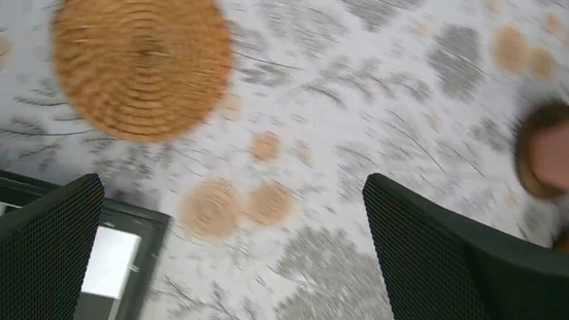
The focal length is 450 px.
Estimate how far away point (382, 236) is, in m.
0.13
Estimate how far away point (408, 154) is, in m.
0.34
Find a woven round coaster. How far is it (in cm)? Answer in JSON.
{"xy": [140, 26], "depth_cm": 26.1}
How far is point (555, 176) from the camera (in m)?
0.35
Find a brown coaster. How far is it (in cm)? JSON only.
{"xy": [556, 112], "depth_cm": 38.8}
